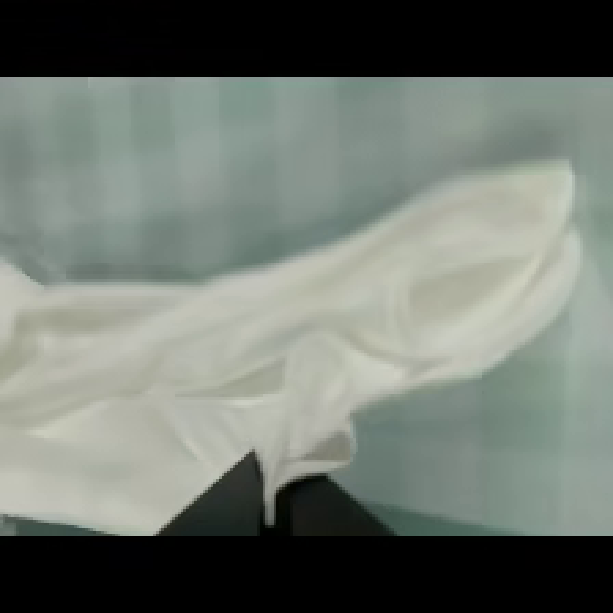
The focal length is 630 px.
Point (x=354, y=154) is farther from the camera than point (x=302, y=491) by 17.4 cm.
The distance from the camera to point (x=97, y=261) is 46.7 cm.
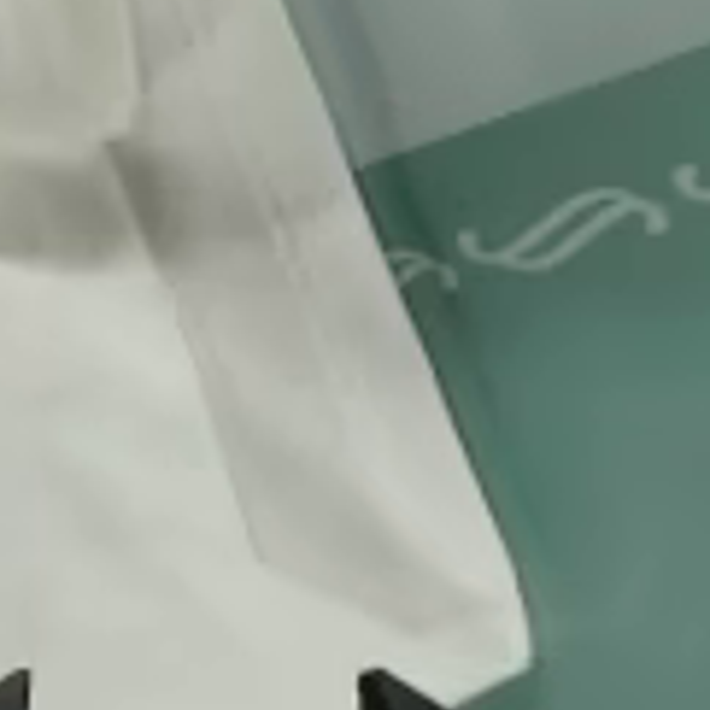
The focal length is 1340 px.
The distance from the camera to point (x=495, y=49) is 22.2 cm.
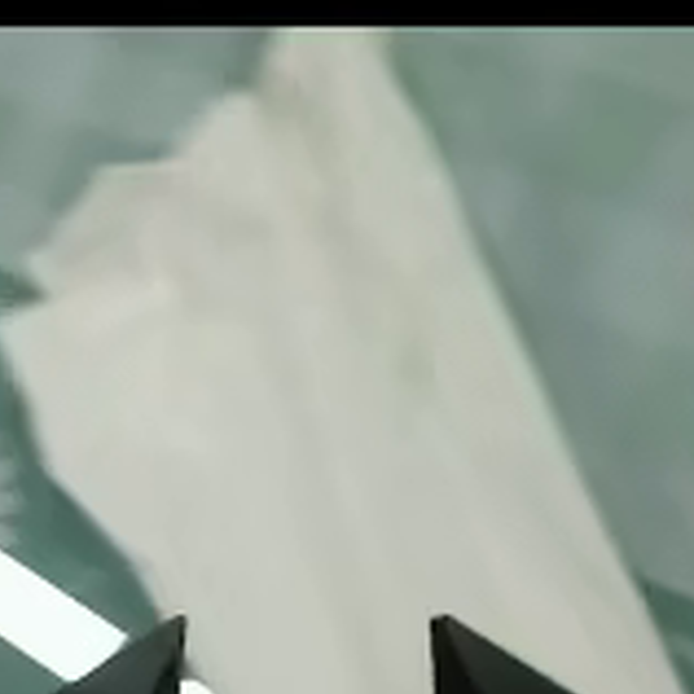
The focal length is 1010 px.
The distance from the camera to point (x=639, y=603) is 36.2 cm.
